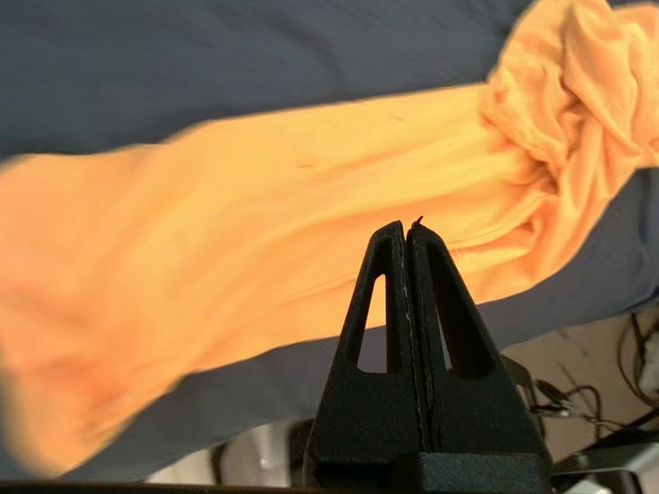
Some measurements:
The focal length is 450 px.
Please determine how far apart the spot at pixel (x=20, y=377) and the shirt at (x=255, y=206) are. Give it in millimetres. Leave out the unit.
133
hey which is further back, the spot at pixel (x=20, y=377) or the spot at pixel (x=647, y=359)
spot at pixel (x=647, y=359)
How far does the camera sit from the shirt at (x=255, y=206) in millimetres? Leave out the unit.
250
How far off is the spot at pixel (x=318, y=377) from whoever took this picture in millimetres? Leave out the unit.
297
Find the depth of the spot at pixel (x=388, y=93). Give it in millimetres. Leave out the unit.
308
Can you tell how far the spot at pixel (x=595, y=173) is from the camera in millimetres? Leave out the unit.
299
what depth is the spot at pixel (x=233, y=29) at
Give it in millimetres. Leave out the unit.
277
